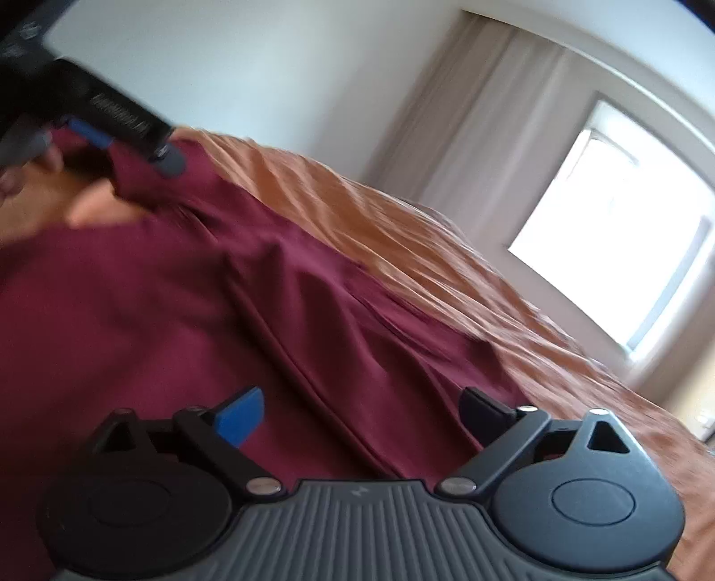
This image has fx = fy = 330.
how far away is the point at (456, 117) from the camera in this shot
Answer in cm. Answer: 234.5 centimetres
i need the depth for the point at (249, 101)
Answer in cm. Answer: 155.4 centimetres
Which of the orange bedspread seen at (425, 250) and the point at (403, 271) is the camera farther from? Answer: the orange bedspread seen at (425, 250)
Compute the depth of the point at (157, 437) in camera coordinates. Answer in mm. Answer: 75 millimetres
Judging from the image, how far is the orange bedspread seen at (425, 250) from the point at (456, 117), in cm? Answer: 246.4 centimetres
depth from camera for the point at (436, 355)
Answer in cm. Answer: 28.9 centimetres
